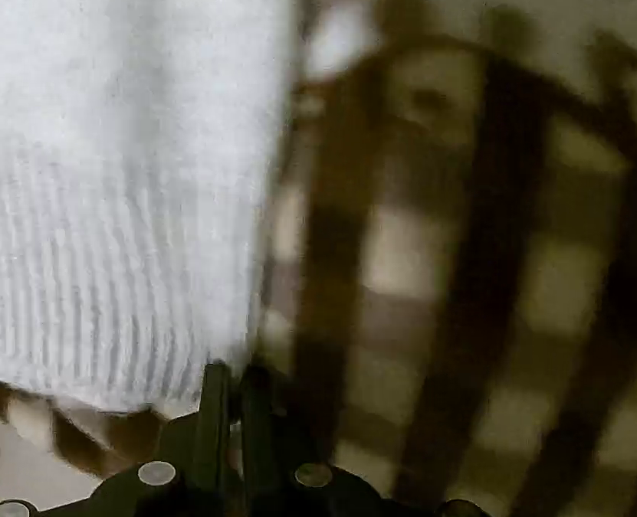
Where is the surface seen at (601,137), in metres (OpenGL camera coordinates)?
(0.063, 0.026, -0.086)

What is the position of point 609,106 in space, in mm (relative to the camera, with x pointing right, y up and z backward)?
(65, 32, -84)

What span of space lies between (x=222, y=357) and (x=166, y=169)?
0.050 m

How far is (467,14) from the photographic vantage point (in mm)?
86

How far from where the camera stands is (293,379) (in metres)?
0.116

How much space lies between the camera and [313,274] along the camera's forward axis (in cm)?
10.9

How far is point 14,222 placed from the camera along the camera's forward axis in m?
0.118

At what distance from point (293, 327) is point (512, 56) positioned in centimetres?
8.1

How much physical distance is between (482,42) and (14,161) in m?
0.129

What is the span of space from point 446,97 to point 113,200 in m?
0.086

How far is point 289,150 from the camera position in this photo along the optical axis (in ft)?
0.343

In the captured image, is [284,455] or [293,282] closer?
[284,455]

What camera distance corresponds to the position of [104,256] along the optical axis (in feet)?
0.379

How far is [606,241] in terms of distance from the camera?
3.53 inches

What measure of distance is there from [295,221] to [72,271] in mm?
66

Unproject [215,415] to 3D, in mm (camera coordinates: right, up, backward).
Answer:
(-22, -35, -96)

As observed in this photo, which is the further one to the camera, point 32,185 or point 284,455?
point 32,185

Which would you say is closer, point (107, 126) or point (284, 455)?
point (284, 455)

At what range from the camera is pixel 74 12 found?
10.0cm

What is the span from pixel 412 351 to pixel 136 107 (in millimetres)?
90

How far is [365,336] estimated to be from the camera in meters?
0.108
